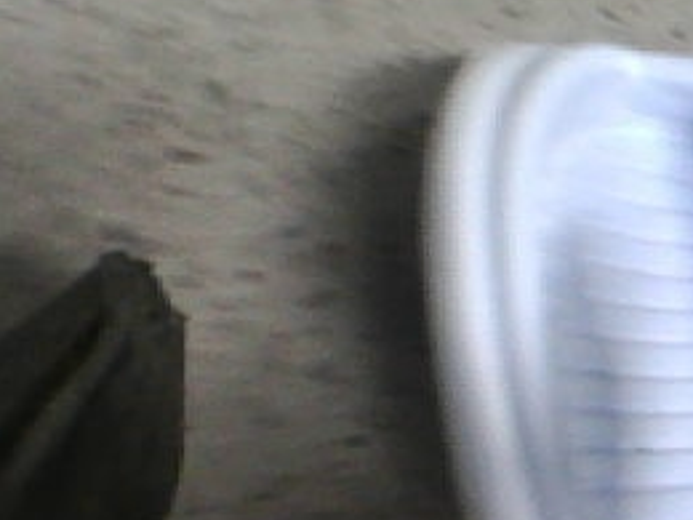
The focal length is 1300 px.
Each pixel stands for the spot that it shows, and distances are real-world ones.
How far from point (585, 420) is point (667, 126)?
3.8 centimetres

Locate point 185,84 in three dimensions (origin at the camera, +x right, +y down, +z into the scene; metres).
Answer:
(-0.019, -0.021, 0.156)

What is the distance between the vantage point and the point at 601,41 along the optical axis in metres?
0.190

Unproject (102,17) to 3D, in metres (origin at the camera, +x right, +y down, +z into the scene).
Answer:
(-0.028, -0.028, 0.152)

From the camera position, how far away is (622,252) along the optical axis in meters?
0.153

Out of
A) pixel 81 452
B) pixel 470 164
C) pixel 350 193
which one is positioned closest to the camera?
pixel 81 452

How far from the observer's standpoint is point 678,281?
6.16 inches

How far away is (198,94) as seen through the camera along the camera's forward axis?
0.156 meters

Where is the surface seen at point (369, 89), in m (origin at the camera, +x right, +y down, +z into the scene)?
(0.003, -0.022, 0.168)

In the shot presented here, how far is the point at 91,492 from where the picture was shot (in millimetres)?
102

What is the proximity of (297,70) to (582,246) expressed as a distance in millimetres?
42

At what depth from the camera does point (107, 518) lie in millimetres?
107

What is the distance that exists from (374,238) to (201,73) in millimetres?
29

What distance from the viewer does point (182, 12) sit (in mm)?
157

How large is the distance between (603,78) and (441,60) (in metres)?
0.030

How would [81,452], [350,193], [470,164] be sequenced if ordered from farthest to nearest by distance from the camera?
[350,193] → [470,164] → [81,452]

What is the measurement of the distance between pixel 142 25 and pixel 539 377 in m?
0.062

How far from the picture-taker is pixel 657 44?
195mm

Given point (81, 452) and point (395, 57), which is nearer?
point (81, 452)

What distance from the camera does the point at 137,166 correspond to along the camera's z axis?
15.1 centimetres

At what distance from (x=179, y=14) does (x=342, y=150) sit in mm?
26

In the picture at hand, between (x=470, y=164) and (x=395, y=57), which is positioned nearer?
(x=470, y=164)
